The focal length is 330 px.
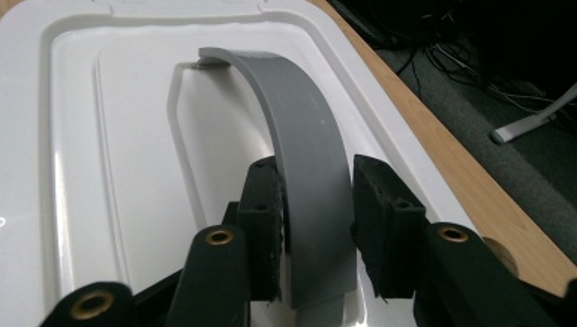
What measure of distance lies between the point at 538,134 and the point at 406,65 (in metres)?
0.71

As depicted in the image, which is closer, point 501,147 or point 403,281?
point 403,281

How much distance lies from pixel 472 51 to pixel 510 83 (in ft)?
0.84

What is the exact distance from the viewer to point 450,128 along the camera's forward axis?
4.614 ft

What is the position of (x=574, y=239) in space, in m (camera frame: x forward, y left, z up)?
(1.234, -1.092, -0.289)

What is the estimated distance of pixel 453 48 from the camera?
5.729 ft

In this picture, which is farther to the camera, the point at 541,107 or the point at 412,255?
the point at 541,107

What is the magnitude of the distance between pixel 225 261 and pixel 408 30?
5.557 ft

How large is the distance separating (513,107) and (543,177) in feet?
1.36

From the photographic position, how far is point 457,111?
1480mm

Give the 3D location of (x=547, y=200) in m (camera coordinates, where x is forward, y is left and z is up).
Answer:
(1.312, -1.054, -0.149)

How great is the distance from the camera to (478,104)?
1.55 m

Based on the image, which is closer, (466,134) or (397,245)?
(397,245)

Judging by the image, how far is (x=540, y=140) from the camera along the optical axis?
4.992 feet

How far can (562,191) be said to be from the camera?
4.479 ft

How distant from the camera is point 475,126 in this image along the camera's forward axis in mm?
1454

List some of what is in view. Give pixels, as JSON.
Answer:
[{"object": "closed lid", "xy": [110, 165]}]

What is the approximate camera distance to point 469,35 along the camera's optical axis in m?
1.83
